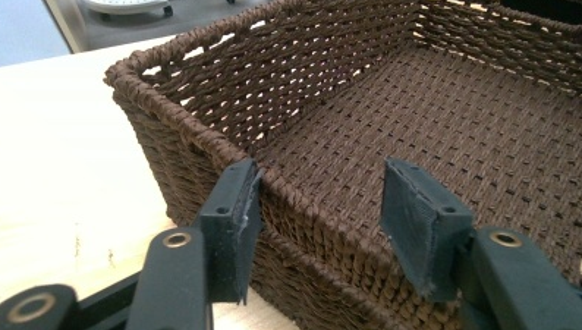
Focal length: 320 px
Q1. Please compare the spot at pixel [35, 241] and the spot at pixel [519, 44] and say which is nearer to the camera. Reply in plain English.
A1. That would be the spot at pixel [35, 241].

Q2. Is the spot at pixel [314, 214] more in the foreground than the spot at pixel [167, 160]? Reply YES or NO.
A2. YES.

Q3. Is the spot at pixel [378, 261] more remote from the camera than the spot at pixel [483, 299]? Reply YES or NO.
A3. YES.

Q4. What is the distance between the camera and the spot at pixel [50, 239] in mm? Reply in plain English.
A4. About 219 millimetres from the camera.

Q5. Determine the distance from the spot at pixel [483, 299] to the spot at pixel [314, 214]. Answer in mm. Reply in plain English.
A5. I get 46 millimetres.

